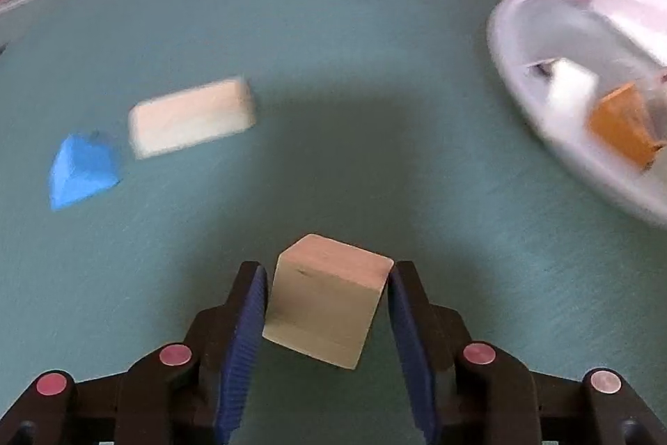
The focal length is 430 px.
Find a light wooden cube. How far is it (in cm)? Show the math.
Pixel: (326, 288)
Opposite edges: (273, 280), (373, 316)
Apparent span = √((373 − 273)² + (316 − 280)²) = 106 px
Actual span ≈ 3.0 cm
Distance = focal length × actual span / apparent span = 430 × 3.0 / 106 = 12.2 cm
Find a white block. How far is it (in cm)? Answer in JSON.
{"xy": [183, 119], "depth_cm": 20.5}
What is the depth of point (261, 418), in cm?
12.6
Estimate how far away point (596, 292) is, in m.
0.154
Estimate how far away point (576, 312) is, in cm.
14.9
